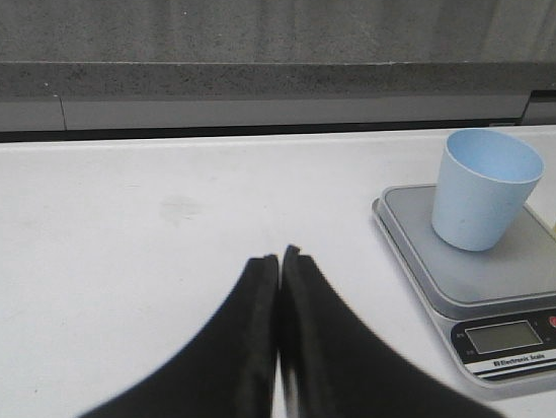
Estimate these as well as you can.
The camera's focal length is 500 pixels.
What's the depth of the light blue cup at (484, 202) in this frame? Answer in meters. ~0.377 meters.
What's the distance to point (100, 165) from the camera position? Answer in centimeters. ~53.6 centimeters.
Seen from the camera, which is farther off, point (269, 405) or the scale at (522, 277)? The scale at (522, 277).
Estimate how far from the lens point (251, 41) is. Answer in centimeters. ~58.5 centimeters.
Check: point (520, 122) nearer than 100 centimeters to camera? Yes.
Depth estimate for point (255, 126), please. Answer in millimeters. ~609 millimeters.
